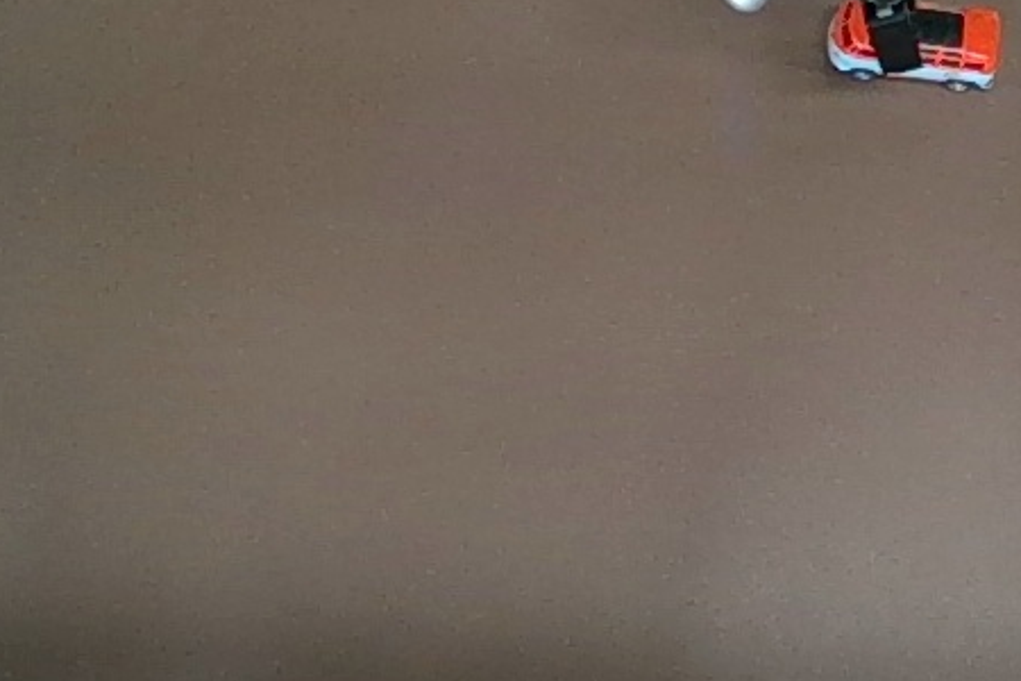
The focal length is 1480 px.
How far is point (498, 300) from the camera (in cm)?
106.4
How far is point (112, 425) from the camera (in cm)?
103.2
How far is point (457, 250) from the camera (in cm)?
107.2
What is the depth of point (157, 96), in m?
1.112
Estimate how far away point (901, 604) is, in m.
0.998
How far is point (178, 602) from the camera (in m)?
1.000
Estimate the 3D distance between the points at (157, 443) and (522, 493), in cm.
25.7
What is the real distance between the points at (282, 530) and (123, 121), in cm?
32.8
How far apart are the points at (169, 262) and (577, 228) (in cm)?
29.7
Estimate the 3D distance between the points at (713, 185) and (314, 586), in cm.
39.5
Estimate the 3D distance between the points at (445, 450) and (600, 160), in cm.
23.7
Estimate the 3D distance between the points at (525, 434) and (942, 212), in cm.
34.2
